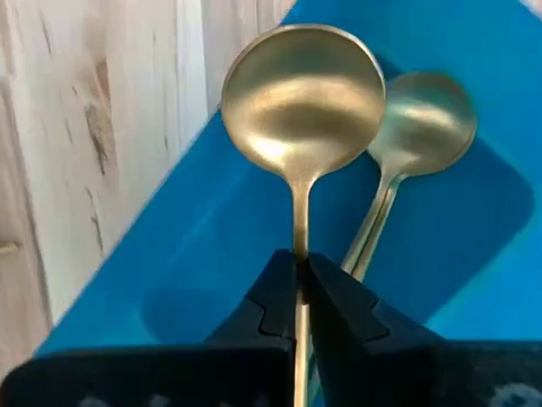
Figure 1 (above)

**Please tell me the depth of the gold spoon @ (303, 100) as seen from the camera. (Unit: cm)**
9.1

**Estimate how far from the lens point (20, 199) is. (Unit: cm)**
17.7

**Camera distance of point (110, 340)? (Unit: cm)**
18.4

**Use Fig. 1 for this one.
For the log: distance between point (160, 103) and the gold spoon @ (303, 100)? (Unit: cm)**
9.2

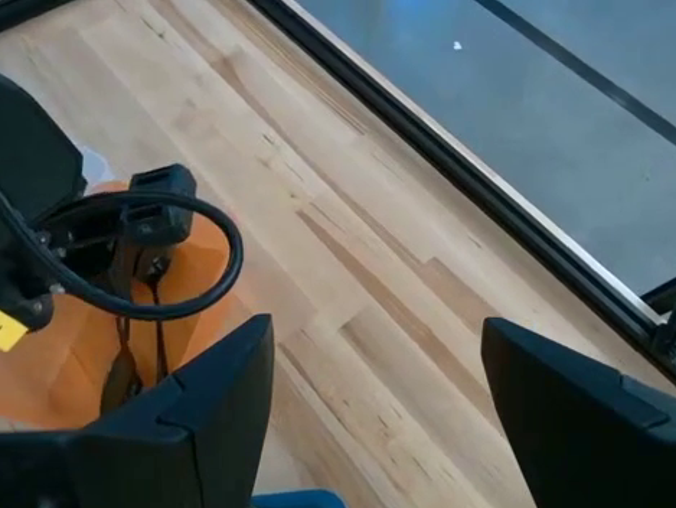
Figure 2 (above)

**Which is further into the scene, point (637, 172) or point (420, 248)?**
point (637, 172)

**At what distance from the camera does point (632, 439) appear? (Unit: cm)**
6.0

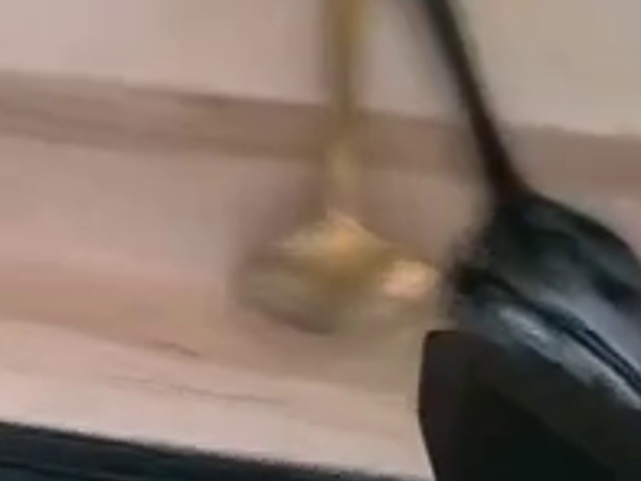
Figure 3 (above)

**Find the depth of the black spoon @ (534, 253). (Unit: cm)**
20.6

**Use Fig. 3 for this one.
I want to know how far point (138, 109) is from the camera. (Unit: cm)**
19.8

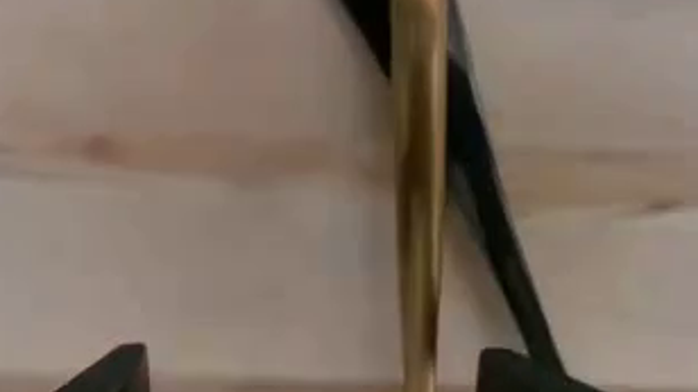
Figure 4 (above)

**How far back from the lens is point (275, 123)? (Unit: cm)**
10.8

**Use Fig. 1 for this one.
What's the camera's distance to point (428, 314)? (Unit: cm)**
16.4

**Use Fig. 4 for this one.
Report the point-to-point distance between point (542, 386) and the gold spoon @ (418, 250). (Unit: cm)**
3.2

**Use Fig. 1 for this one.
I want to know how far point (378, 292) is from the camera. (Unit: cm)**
16.4

